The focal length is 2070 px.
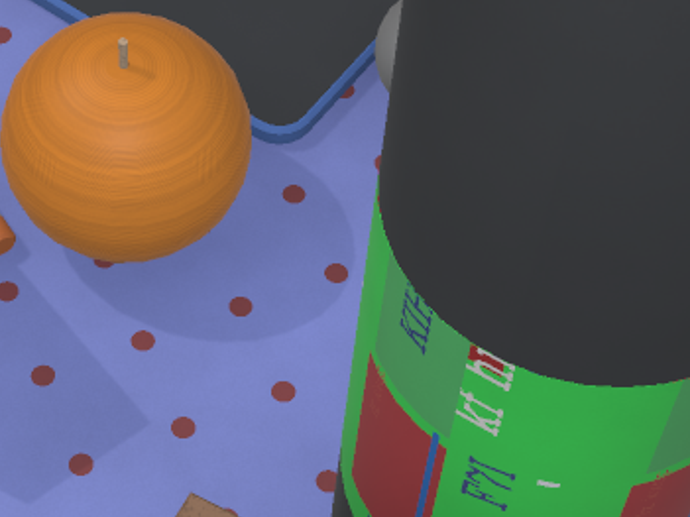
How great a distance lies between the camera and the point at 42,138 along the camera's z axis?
0.549 m

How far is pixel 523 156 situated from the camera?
1.156 ft

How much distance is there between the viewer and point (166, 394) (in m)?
0.571

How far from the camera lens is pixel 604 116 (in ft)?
1.105

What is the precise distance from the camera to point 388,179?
40.7 cm

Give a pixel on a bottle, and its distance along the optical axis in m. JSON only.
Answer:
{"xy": [620, 134], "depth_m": 0.337}

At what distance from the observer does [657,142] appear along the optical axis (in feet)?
1.106

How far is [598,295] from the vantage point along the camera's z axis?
376 millimetres

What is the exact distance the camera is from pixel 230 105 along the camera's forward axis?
56.2cm
